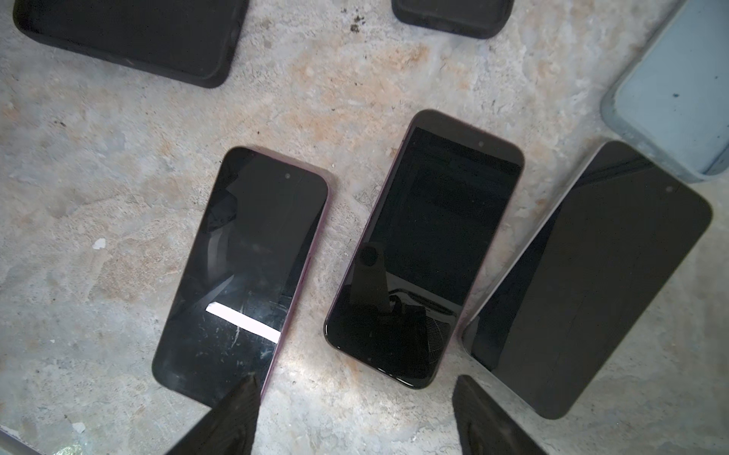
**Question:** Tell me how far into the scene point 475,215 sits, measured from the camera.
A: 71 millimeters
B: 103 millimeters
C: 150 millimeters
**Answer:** C

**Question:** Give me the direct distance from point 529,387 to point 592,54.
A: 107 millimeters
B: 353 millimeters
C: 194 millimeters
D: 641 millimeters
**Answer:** C

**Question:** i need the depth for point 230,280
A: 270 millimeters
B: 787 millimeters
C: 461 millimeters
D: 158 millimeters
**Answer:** D

